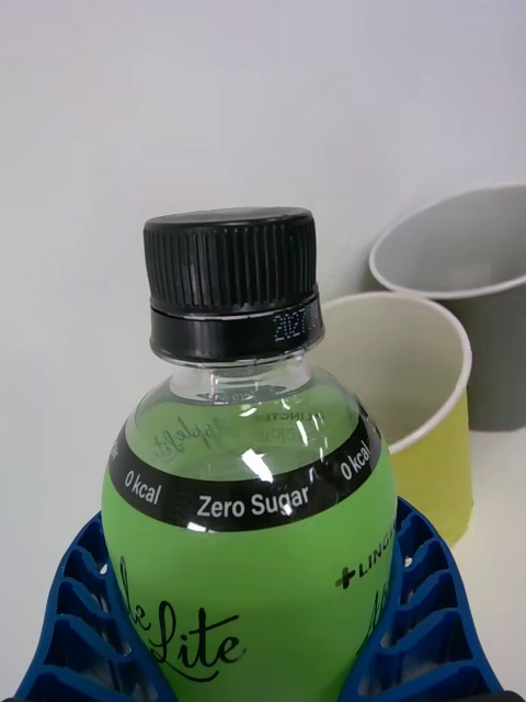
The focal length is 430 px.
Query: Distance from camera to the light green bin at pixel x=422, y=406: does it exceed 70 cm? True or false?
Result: False.
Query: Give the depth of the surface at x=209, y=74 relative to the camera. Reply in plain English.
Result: Looks like 34.8 cm.
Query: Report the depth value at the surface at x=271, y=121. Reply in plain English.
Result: 39.0 cm from the camera.
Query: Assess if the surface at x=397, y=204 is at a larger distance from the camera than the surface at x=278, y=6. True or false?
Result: True.
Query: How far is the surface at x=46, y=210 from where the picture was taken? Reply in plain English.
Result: Close to 30.2 cm.
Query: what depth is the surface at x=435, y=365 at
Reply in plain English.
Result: Maybe 41.0 cm.
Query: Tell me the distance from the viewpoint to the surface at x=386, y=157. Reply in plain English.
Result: Maybe 47.9 cm.
